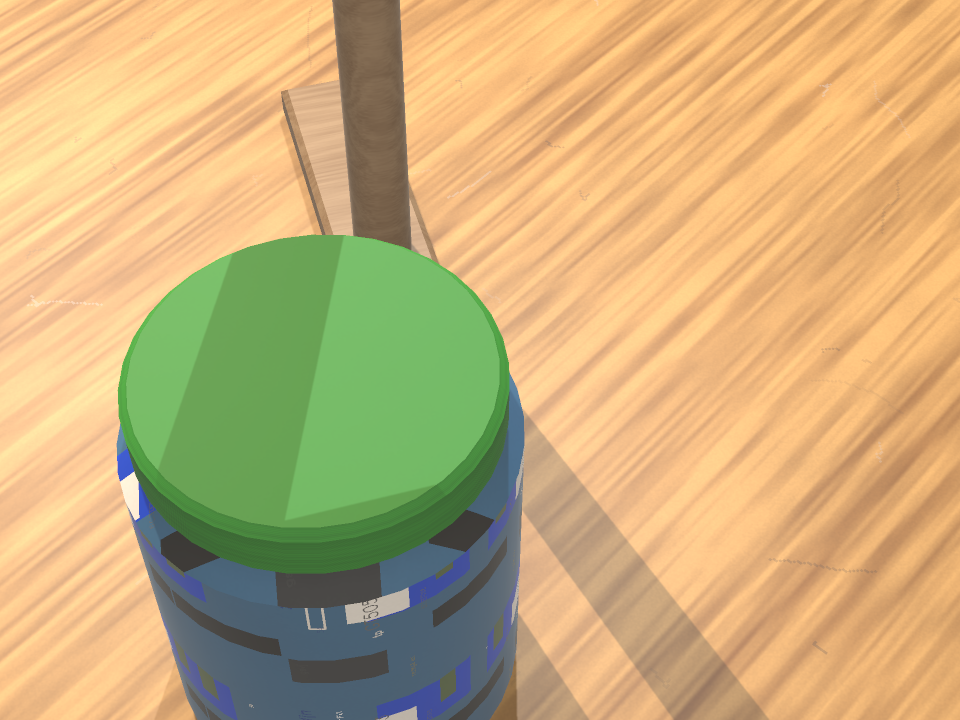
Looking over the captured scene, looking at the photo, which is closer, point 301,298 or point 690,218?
point 301,298

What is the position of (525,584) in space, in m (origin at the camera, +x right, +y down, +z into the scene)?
(0.012, 0.059, 0.415)

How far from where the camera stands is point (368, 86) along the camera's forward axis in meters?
0.412

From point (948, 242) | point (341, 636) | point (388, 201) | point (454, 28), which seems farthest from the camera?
point (454, 28)

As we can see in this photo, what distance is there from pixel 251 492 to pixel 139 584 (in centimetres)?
13.2

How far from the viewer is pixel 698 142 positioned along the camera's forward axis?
51.9cm

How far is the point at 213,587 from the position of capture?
30.6cm

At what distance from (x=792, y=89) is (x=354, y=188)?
174 mm

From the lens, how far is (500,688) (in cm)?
38.1

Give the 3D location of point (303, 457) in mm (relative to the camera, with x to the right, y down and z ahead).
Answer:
(-34, 19, 301)

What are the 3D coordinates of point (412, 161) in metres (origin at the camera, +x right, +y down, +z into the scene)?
(-0.022, -0.065, 0.514)

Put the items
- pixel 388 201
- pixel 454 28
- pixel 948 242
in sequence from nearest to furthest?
pixel 388 201 < pixel 948 242 < pixel 454 28

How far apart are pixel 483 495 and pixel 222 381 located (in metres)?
0.057

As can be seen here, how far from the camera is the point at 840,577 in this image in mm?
416

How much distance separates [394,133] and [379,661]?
0.528 feet

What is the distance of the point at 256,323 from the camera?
0.322 m

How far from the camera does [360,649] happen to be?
318 millimetres

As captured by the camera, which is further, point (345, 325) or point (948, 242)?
point (948, 242)

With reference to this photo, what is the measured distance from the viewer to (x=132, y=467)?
12.61 inches

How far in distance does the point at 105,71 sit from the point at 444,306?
0.863 ft

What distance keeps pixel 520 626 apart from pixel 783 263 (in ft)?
0.496

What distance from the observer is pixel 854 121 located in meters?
0.526

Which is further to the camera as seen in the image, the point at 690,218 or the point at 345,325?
the point at 690,218
